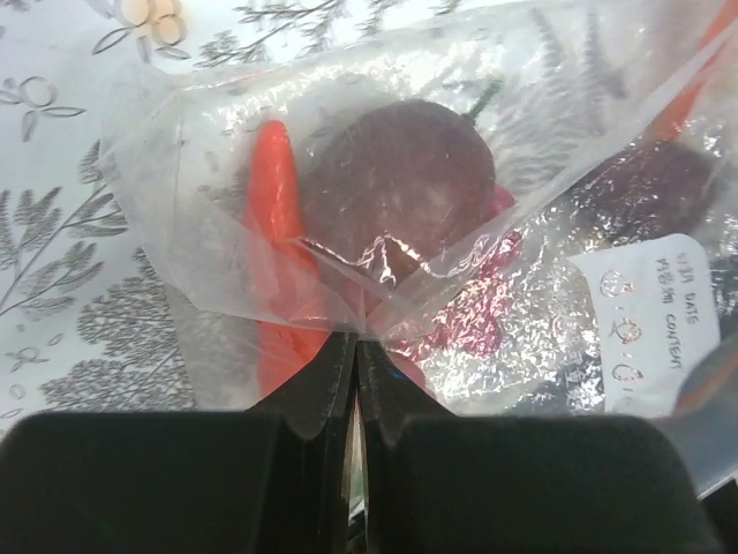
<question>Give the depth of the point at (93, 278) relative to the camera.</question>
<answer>Approximately 16.3 cm.</answer>
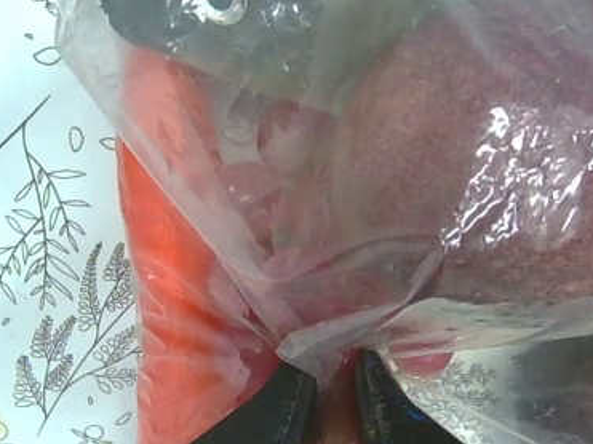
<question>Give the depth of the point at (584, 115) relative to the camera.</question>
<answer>Approximately 9.7 cm.</answer>
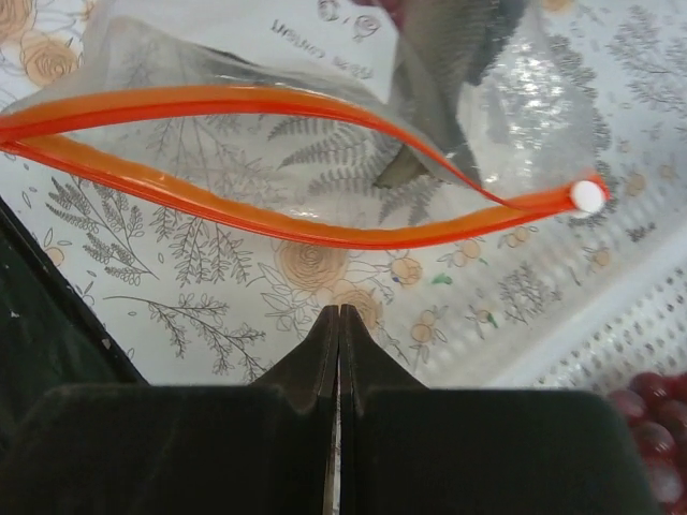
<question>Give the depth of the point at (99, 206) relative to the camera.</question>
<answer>Approximately 22.7 cm.</answer>
